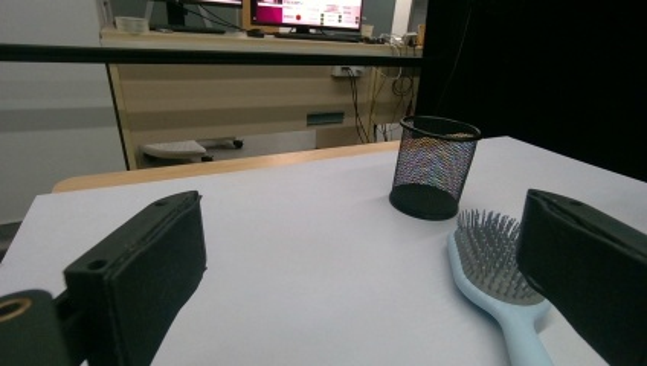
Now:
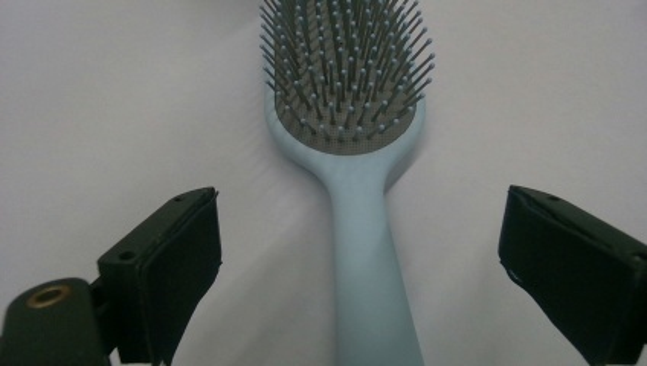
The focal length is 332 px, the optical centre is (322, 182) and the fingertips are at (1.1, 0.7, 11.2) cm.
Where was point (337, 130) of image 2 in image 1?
[503, 289]
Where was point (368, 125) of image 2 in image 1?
[522, 290]
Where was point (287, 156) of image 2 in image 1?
[469, 299]
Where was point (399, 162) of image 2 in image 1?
[539, 319]
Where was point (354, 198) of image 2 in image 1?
[518, 324]
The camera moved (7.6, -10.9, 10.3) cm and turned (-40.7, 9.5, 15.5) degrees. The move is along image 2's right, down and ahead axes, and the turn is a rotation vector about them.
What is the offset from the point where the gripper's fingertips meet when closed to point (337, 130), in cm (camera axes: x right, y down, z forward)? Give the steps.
In image 1: (503, 289)
Lens distortion: small
Without the rotation = (503, 289) rotated by (40.7, -9.5, -15.5) degrees = (435, -2)
Disparity in y = -2 − 130 = -132 px
Pixels from centre = -2 − 182 = -184 px
Depth = (focal length × move down − pixels from centre × move ahead) ÷ disparity = (332 × (-10.9) − (-184) × 10.3) ÷ (-132) = (-3618.8 − (-1895.2)) ÷ (-132) = -1723.6 ÷ (-132) = 13.1 cm
Right of the camera = (x − centre x) × depth ÷ focal length = (337 − 322) × 13.1 ÷ 332 = 0.6 cm
Down from the camera = (y − centre y) × depth ÷ focal length = (130 − 182) × 13.1 ÷ 332 = -2.1 cm
From the fingertips = (right, down, depth) − fingertips = (0.6, -2.1, 13.1) − (1.1, 0.7, 11.2) = (-0.5, -2.8, 1.9) cm
Would closing now pinch that exact spot? no
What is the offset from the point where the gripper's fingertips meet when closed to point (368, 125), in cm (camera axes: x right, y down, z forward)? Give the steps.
In image 1: (522, 290)
Lens distortion: small
Without the rotation = (522, 290) rotated by (40.7, -9.5, -15.5) degrees = (453, -6)
Disparity in y = -6 − 125 = -131 px
Pixels from centre = -6 − 182 = -188 px
Depth = (focal length × move down − pixels from centre × move ahead) ÷ disparity = (332 × (-10.9) − (-188) × 10.3) ÷ (-131) = (-3618.8 − (-1936.4)) ÷ (-131) = -1682.4 ÷ (-131) = 12.8 cm
Right of the camera = (x − centre x) × depth ÷ focal length = (368 − 322) × 12.8 ÷ 332 = 1.8 cm
Down from the camera = (y − centre y) × depth ÷ focal length = (125 − 182) × 12.8 ÷ 332 = -2.2 cm
From the fingertips = (right, down, depth) − fingertips = (1.8, -2.2, 12.8) − (1.1, 0.7, 11.2) = (0.7, -2.9, 1.6) cm
Would closing now pinch that exact spot? no
